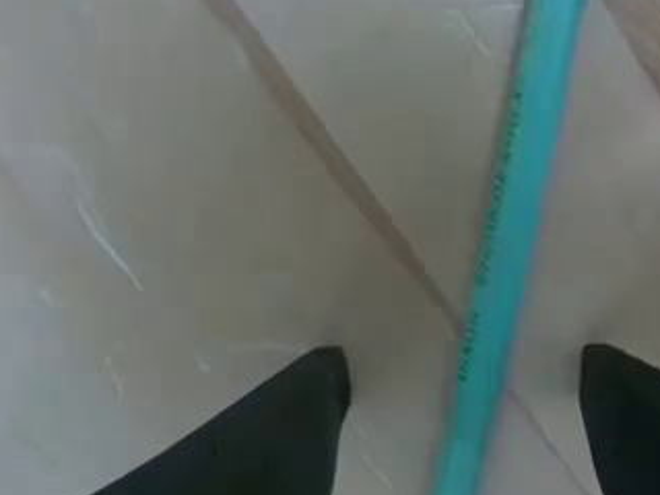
estimated depth of point (628, 229) ... 9.3 centimeters
point (450, 312) depth ... 9.9 centimeters
camera-to-point (73, 234) distance ... 10.1 centimeters
point (450, 312)–point (628, 229) distance ... 2.8 centimeters
